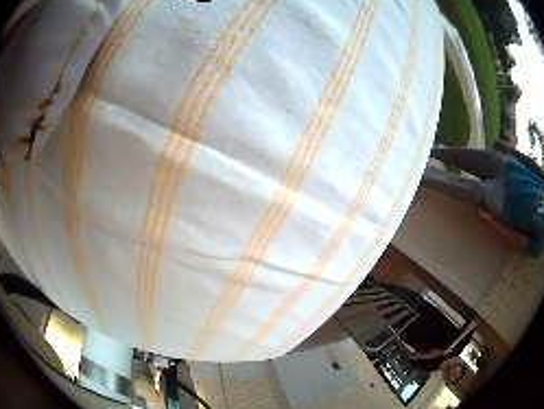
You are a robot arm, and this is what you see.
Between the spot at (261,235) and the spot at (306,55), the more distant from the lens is the spot at (261,235).
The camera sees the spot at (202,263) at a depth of 4.1 inches.
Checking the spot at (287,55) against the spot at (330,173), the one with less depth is the spot at (287,55).
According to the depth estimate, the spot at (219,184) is 3.3 inches from the camera.
